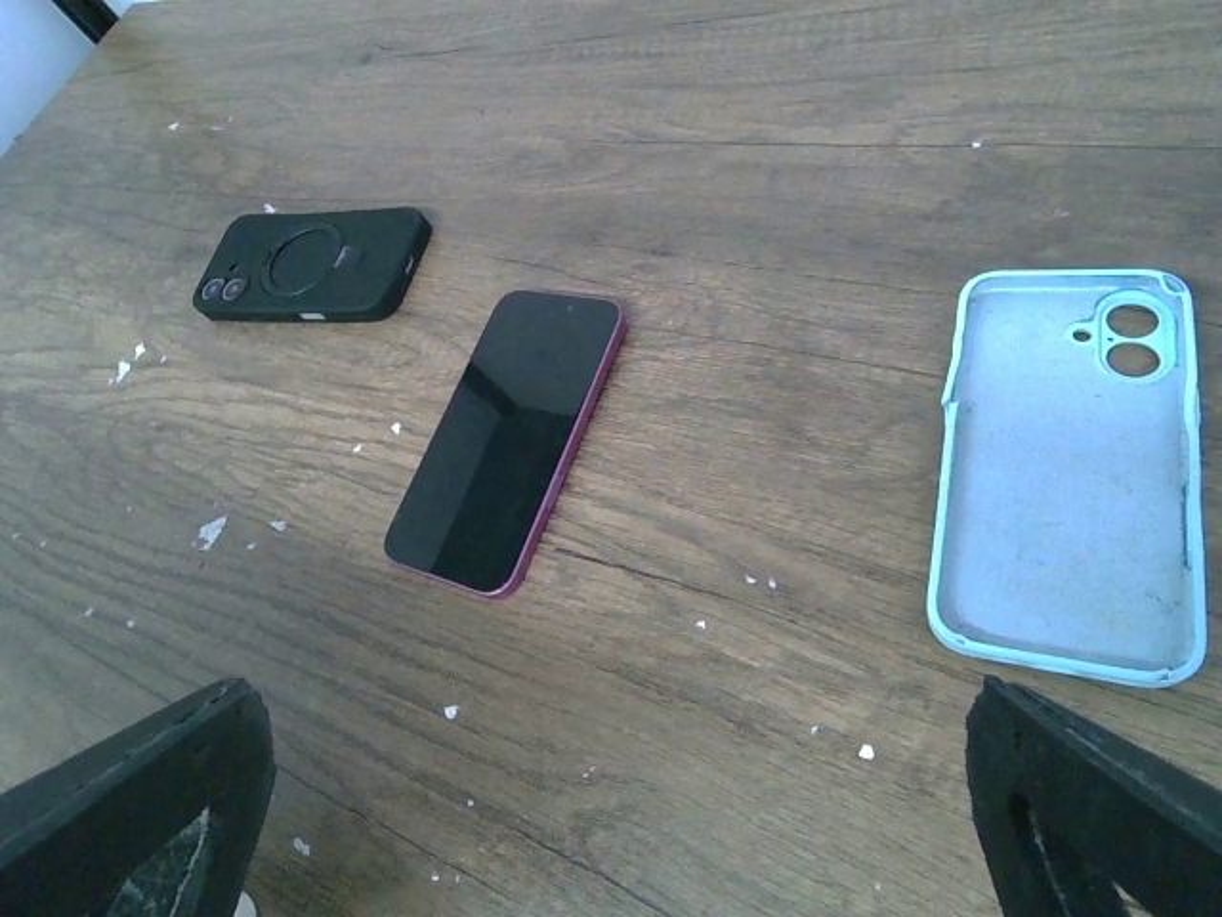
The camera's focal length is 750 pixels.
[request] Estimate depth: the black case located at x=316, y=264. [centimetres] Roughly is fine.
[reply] Estimated at 43 cm.
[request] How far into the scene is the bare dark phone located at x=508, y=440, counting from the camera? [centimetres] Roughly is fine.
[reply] Looks like 34 cm.
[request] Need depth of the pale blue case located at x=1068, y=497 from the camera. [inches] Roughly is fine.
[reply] Roughly 10 in from the viewpoint.
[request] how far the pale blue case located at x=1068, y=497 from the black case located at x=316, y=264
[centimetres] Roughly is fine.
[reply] Just about 39 cm.
